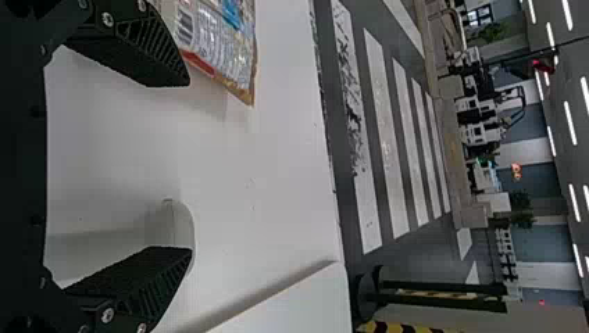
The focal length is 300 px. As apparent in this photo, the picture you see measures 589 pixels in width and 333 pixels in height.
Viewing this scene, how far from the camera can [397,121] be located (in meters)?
3.732

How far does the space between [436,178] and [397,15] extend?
2.704 m

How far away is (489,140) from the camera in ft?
27.500

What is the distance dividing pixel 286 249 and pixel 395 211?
9.455 feet

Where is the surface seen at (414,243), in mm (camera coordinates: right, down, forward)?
(1335, 908, 3479)

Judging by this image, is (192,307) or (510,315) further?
(510,315)

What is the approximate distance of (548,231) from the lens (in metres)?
11.254

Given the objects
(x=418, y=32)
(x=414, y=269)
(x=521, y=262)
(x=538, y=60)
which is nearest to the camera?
(x=414, y=269)

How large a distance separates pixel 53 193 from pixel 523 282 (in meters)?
15.031

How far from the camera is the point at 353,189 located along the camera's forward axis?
239.0cm

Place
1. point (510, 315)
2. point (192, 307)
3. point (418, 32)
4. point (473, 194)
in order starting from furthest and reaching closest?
point (473, 194)
point (418, 32)
point (510, 315)
point (192, 307)

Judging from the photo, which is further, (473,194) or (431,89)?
(473,194)

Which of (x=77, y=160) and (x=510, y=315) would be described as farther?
(x=510, y=315)

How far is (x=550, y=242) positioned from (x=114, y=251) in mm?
14816

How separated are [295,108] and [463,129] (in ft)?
29.148

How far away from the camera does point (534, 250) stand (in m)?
11.418

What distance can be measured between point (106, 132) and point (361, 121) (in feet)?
8.643

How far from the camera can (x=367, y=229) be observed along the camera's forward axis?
248.1 centimetres

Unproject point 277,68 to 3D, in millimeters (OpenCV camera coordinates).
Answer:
(-36, -158, 494)

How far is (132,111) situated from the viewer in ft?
0.938

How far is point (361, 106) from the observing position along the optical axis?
2.827 metres

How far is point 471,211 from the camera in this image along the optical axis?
5775mm

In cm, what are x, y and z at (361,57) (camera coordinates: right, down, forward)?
(63.1, -108.8, 303.6)
